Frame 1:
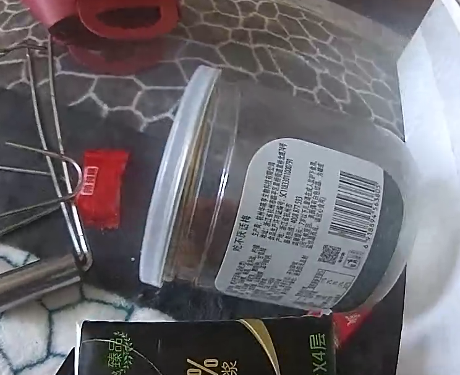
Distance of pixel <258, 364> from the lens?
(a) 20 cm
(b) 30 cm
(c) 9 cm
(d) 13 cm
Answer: c
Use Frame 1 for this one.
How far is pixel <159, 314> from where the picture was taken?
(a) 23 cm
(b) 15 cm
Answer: b
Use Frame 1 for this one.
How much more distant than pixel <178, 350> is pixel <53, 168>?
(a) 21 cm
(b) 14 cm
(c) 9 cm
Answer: c
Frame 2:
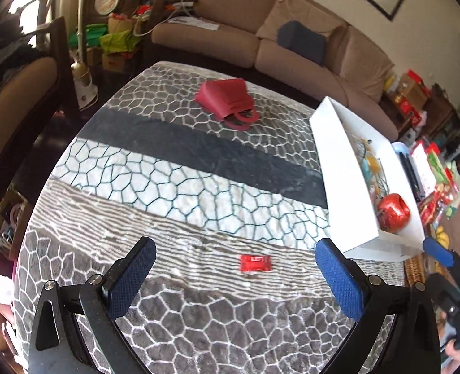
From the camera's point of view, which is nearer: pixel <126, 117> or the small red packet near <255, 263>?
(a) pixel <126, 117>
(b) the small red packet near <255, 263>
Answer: b
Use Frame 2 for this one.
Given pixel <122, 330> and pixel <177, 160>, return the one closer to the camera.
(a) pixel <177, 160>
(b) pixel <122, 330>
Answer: b
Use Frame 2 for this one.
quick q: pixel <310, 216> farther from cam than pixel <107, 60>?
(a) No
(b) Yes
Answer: a
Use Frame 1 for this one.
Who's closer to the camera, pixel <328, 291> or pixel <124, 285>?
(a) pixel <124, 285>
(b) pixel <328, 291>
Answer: b
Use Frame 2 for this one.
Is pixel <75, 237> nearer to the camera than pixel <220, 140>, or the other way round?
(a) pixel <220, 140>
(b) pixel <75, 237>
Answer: b
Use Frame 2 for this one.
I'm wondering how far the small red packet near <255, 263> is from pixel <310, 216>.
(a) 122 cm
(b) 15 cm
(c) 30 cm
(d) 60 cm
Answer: b
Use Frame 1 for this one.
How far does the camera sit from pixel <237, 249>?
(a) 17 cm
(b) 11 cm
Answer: b
